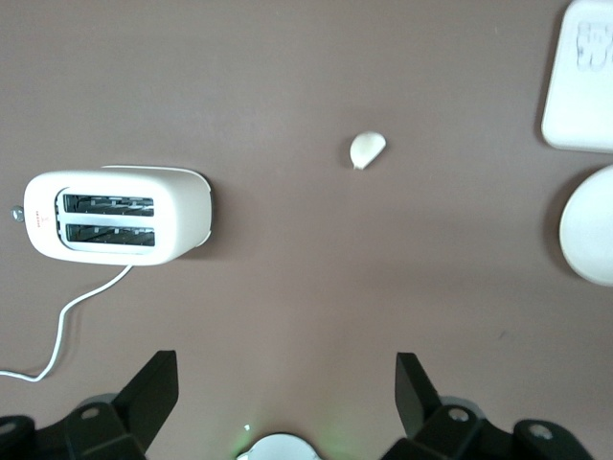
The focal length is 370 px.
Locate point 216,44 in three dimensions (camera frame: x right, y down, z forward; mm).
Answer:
(-151, -310, 603)

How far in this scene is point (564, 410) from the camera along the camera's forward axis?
0.69 meters

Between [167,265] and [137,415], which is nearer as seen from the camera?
[137,415]

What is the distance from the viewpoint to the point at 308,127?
24.39 inches

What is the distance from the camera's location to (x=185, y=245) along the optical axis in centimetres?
55.3

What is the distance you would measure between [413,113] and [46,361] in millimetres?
837

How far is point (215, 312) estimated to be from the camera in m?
0.69

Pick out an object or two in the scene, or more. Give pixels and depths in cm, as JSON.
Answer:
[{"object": "bun", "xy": [368, 150], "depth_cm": 61.0}]

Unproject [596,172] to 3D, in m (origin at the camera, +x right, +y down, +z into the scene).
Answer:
(0.474, -0.101, 0.608)

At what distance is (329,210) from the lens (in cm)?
64.3

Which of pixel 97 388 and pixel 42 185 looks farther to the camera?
pixel 97 388

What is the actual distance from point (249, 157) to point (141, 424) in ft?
1.81

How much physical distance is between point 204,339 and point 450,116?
0.59m

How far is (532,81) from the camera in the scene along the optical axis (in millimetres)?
587

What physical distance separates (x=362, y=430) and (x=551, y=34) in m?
0.76

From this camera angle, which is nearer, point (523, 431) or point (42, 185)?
point (523, 431)

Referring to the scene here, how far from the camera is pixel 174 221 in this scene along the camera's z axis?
0.50 meters

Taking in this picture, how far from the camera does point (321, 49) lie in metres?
0.60
